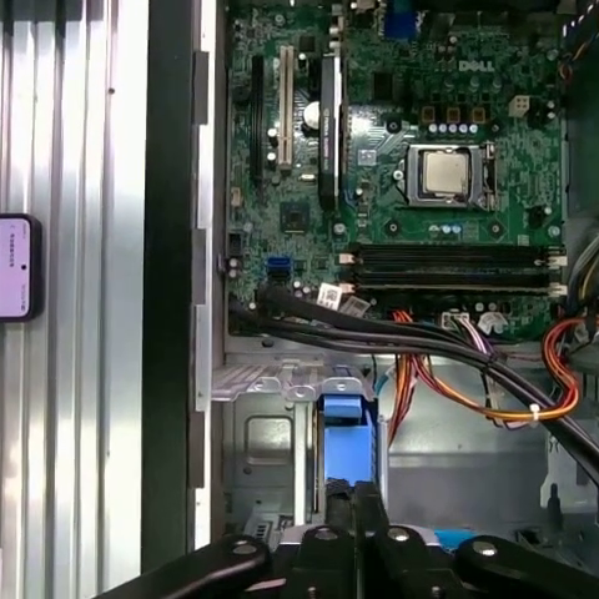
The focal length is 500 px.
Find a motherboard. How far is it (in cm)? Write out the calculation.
Position in the image: (394, 146)
Endpoints: (230, 164), (561, 174)
Span in the image = √((561 − 230)² + (174 − 164)²) = 331 px
Real span ≈ 24.3 cm
Depth = focal length × real span ÷ span in the image = 500 × 24.3 ÷ 331 = 36.7 cm
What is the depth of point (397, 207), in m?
0.357
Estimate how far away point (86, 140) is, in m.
0.375
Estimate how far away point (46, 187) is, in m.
0.372
